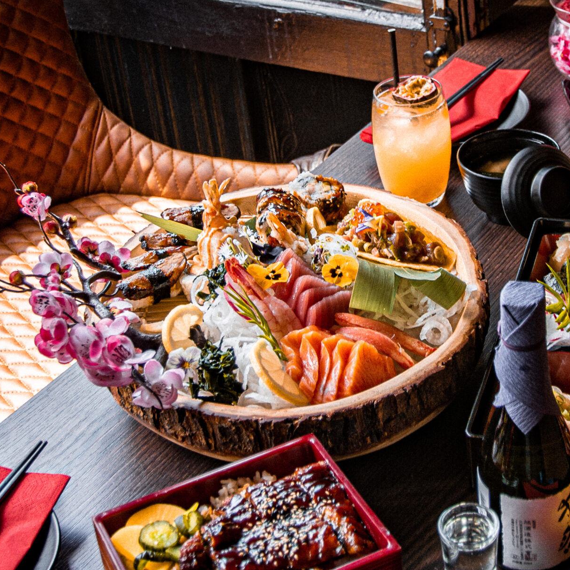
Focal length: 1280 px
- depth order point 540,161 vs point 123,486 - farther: point 540,161
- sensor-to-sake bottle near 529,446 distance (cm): 71.7
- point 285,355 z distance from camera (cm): 84.2
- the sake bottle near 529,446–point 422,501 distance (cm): 11.8
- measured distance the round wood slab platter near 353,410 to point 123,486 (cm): 16.7
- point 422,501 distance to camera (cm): 81.3
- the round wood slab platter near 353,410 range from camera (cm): 79.5
